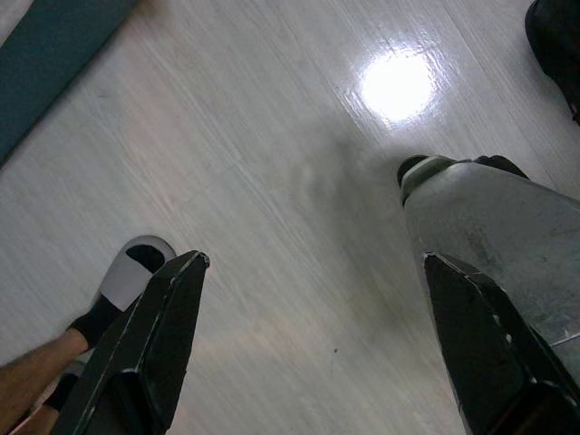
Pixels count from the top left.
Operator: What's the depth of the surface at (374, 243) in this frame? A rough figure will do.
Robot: 56 centimetres.
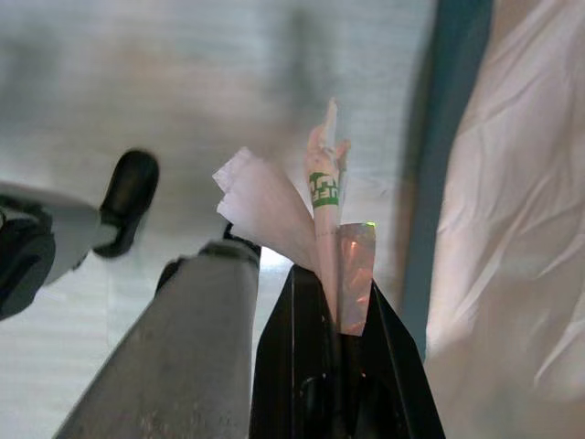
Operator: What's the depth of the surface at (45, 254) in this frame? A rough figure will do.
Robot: 33 centimetres.
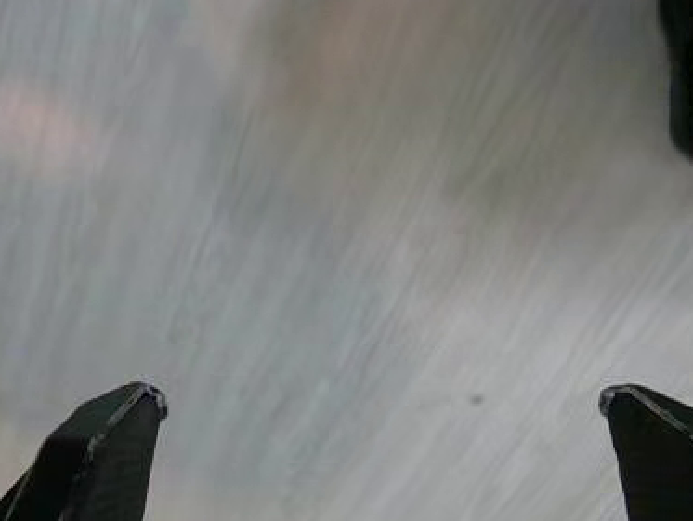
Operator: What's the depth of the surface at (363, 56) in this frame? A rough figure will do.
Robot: 62 centimetres.
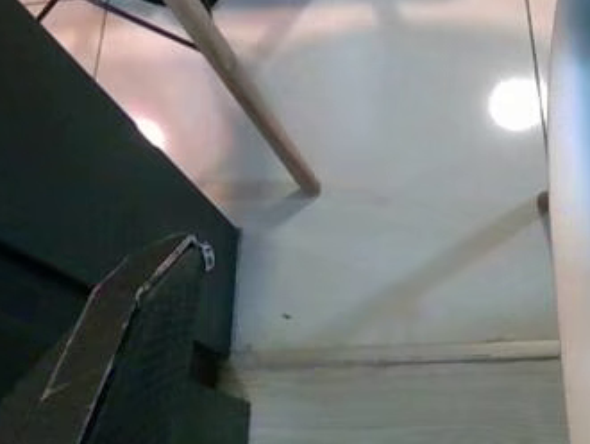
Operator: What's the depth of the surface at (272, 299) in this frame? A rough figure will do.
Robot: 88 centimetres.
